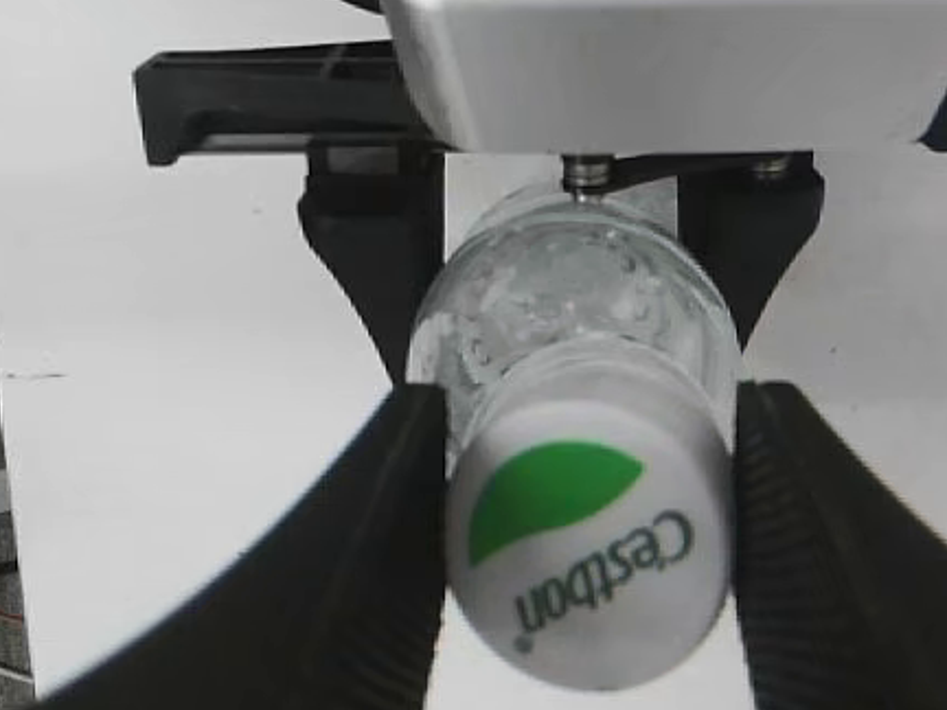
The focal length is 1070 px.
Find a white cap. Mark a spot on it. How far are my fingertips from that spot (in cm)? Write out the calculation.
Where the fingertips would meet: pixel (595, 465), depth ≈ 12.1 cm
White cap: pixel (588, 511), depth ≈ 11.3 cm
Forward = object depth - fingertip depth = 11.3 - 12.1 = -0.8 cm
Right of the fingertips ≈ -0.1 cm
Down from the fingertips ≈ 0.3 cm
Total distance = √(forward² + right² + down²) = √((-0.8)² + (-0.1)² + 0.3²) = 0.9 cm
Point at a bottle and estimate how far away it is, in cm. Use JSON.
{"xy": [573, 450], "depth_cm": 11.3}
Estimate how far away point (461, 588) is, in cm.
11.5
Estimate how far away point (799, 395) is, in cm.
11.3
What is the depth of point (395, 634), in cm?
9.3
